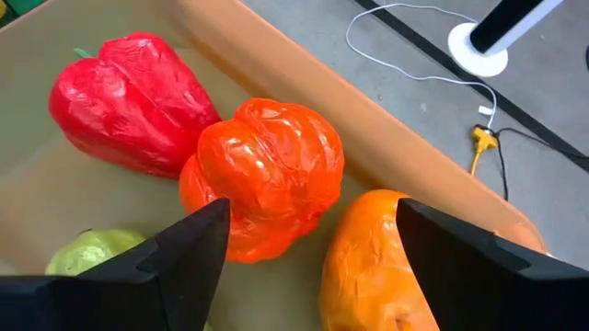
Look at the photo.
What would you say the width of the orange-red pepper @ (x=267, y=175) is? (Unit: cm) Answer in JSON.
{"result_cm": 5.8}
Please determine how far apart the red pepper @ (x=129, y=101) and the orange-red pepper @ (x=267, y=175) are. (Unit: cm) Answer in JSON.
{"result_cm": 7.2}
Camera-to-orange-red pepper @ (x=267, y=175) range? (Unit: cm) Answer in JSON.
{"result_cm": 11.6}
